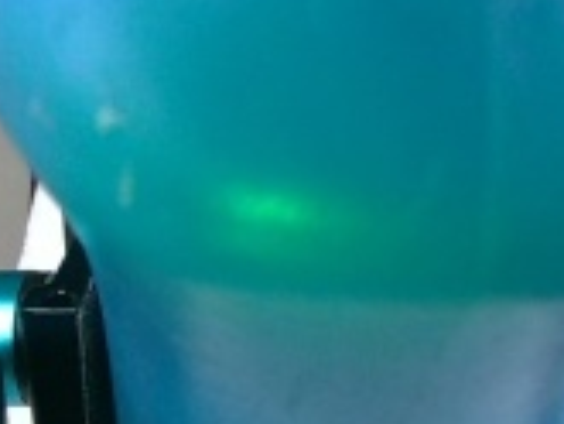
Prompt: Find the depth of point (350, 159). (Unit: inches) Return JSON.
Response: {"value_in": 1.9}

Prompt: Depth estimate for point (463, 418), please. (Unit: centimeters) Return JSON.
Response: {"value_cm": 6.4}

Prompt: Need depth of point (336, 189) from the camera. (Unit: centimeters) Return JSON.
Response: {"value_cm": 4.9}

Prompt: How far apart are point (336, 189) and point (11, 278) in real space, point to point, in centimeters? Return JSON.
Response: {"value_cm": 5.2}

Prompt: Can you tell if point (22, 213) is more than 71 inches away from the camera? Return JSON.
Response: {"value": false}

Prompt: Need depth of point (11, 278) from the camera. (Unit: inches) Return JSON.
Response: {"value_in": 3.4}

